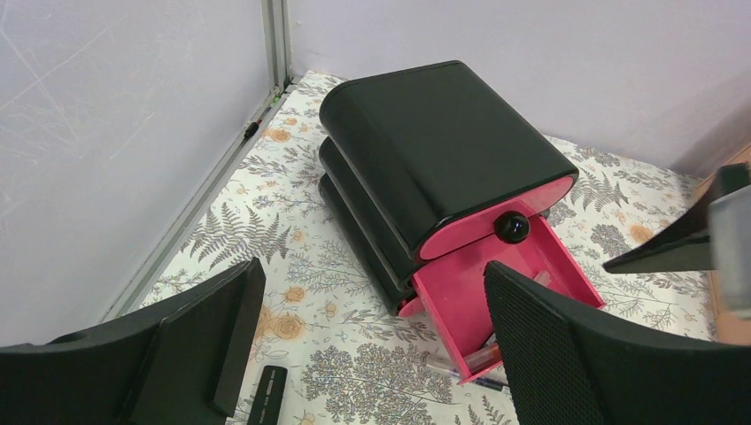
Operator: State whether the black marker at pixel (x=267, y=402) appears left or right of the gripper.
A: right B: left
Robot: B
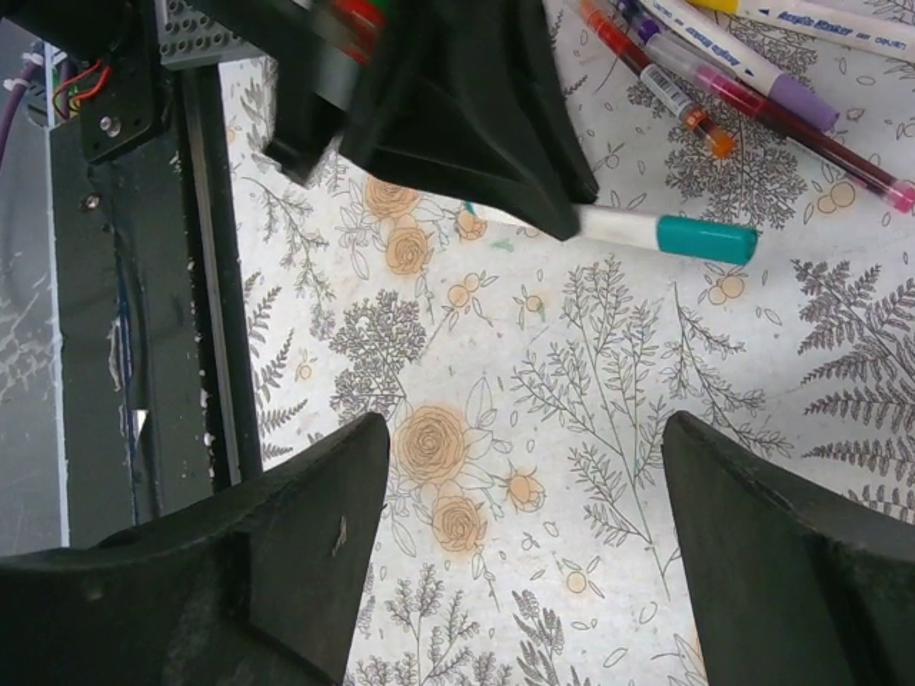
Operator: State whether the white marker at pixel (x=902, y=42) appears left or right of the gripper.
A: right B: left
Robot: A
